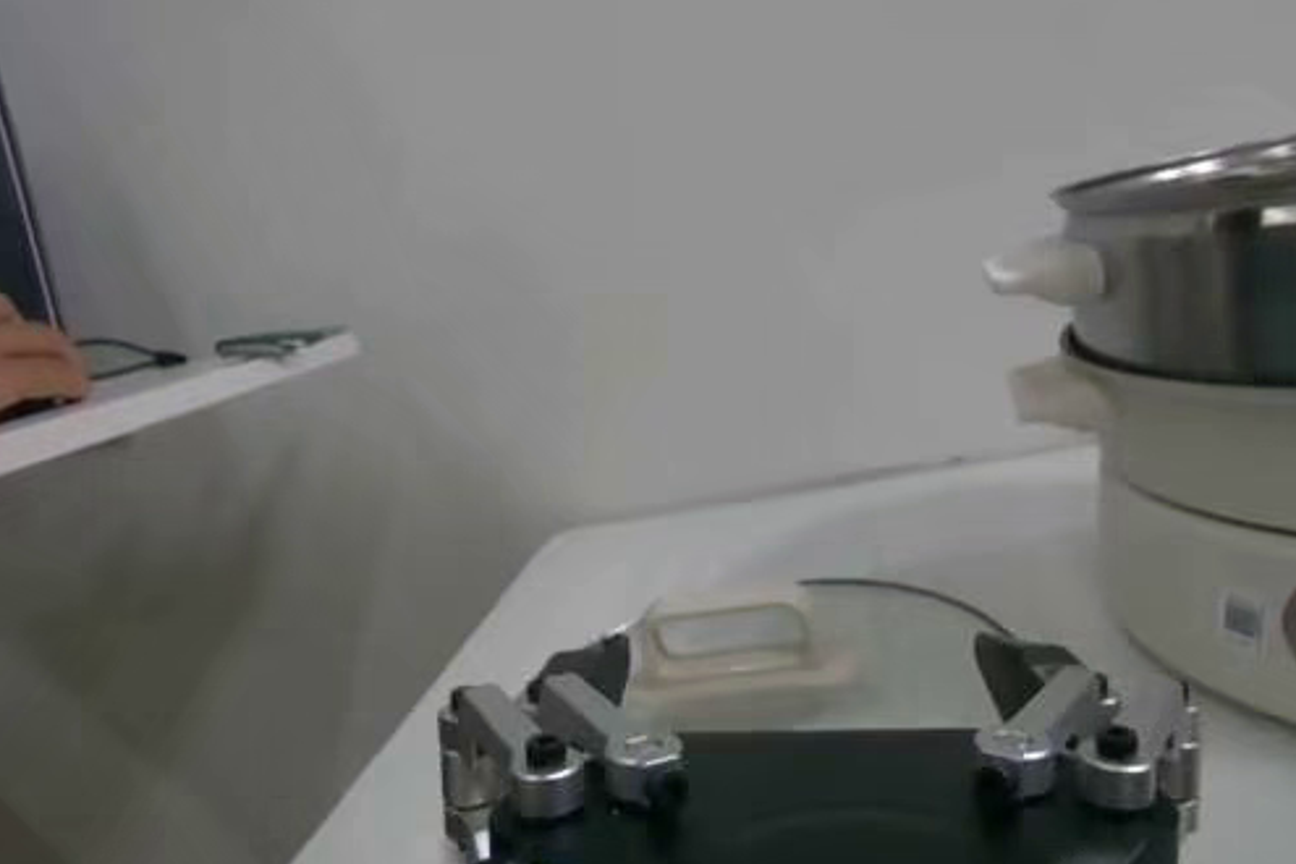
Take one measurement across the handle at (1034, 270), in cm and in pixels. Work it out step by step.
Real size: about 4.9 cm
Edge pixels: (985, 270), (1103, 270)
Size in the image = 1103 - 985 = 118 px
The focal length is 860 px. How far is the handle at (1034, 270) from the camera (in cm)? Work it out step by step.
Distance = focal length * real size / size in the image = 860 * 4.9 / 118 = 35.7 cm
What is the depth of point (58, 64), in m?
0.696
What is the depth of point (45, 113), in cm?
70.9
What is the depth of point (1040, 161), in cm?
65.9
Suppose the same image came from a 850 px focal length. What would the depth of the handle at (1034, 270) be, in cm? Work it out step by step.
Distance = focal length * real size / size in the image = 850 * 4.9 / 118 = 35.3 cm
